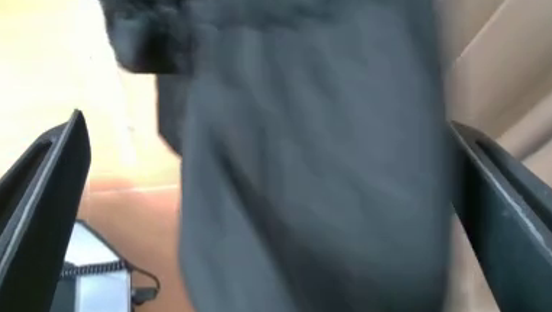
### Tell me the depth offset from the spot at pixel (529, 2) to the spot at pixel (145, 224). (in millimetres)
How much farther the spot at pixel (145, 224) is than the spot at pixel (529, 2) from the camera: 452 mm.

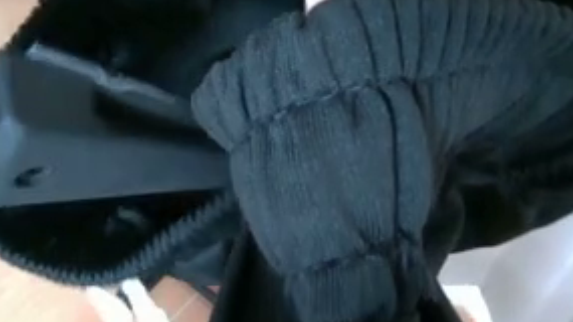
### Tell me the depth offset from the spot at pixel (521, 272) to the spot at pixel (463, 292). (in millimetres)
How much farther the spot at pixel (463, 292) is than the spot at pixel (521, 272) from the camera: 182 mm.

